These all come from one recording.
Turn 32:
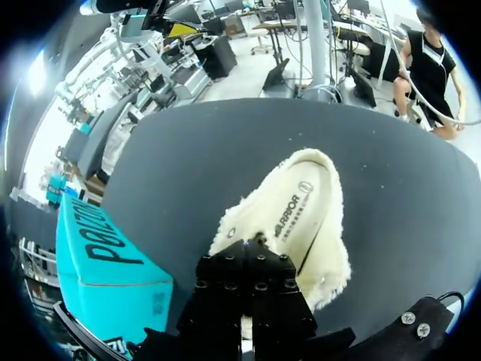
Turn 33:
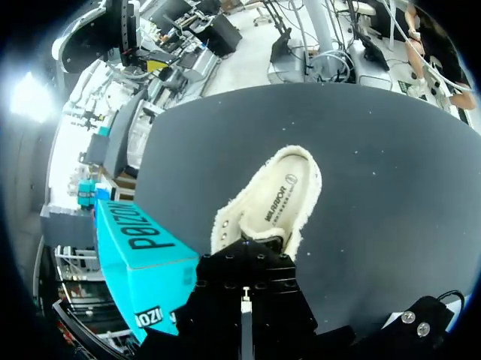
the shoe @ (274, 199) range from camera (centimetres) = 20.6
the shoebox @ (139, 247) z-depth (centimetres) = 23.2
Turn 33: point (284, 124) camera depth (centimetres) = 24.7
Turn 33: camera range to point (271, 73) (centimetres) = 79.4
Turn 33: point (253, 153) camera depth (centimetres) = 27.0
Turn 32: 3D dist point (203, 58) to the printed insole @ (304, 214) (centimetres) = 215.8
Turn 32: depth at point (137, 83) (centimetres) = 227.1
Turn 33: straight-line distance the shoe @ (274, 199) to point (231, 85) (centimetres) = 157.6
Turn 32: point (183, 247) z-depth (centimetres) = 21.9
